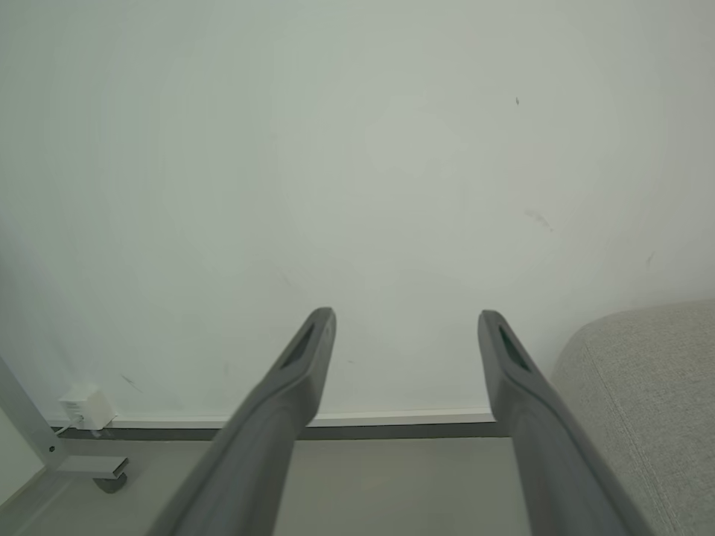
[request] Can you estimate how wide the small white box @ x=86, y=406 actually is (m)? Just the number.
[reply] 0.092
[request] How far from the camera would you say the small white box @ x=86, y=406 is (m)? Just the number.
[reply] 0.822
